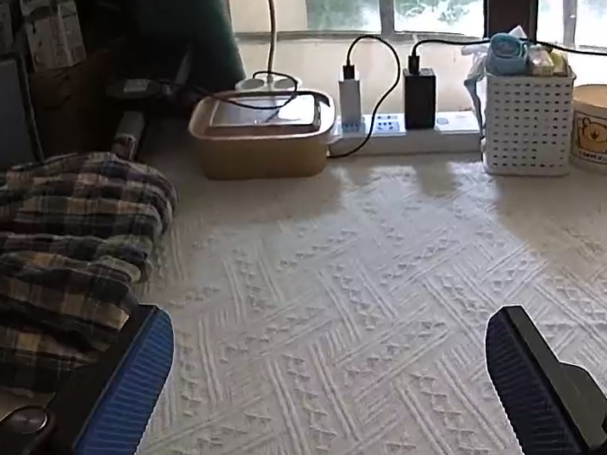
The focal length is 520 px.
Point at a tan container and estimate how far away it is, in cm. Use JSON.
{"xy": [247, 138], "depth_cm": 55.8}
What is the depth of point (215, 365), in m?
0.347
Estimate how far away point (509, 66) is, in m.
0.508
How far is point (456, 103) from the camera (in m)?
0.700
